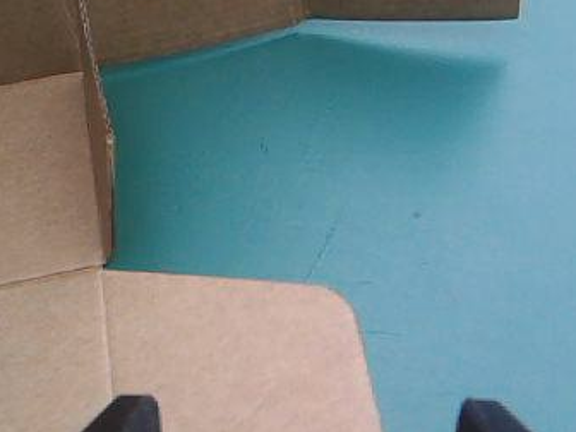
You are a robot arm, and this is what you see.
From where the picture was taken, pixel (324, 228) is about 352 millimeters away.
The photo places pixel (446, 162) at a depth of 364 millimeters.
Ranking pixel (43, 345) and pixel (288, 26) by depth, the farther comes out as pixel (288, 26).
From the look of it, pixel (78, 319) is 340 millimeters from the camera.
The Euclidean distance from pixel (43, 345) to pixel (78, 319) measures 16 millimeters.
